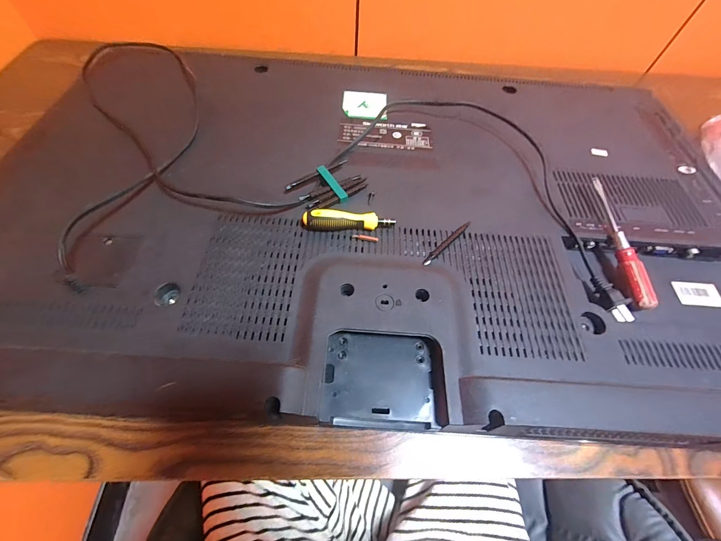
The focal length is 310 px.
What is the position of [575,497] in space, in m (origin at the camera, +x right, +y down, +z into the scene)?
(0.305, 0.322, 0.437)

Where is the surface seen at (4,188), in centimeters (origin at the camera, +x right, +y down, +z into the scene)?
(-36.5, -8.4, 31.6)

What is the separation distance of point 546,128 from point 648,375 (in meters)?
0.358

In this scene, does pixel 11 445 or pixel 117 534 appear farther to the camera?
pixel 117 534

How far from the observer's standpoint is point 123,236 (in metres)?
0.306

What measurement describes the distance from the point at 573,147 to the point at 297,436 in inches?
19.67

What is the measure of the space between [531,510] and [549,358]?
377mm

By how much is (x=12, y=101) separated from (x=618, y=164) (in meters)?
0.968

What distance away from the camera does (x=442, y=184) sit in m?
0.374

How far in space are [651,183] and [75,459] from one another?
65.8 cm

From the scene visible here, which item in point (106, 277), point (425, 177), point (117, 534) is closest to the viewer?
point (106, 277)

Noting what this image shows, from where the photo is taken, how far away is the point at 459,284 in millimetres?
300

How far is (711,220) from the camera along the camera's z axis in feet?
1.184

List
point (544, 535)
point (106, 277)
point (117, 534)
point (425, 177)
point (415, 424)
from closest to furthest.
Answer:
point (415, 424)
point (106, 277)
point (425, 177)
point (544, 535)
point (117, 534)

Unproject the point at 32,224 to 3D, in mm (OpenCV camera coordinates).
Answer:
(-325, -46, 305)

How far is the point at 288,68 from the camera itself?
0.488 metres

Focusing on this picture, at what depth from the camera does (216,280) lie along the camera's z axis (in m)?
0.292

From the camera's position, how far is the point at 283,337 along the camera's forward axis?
26.6 cm

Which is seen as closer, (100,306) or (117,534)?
(100,306)

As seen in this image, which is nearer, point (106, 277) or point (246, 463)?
point (246, 463)

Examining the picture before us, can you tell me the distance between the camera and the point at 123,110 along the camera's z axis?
404 millimetres

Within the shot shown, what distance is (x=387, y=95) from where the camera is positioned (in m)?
0.472

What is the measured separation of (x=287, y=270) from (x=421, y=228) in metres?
0.149
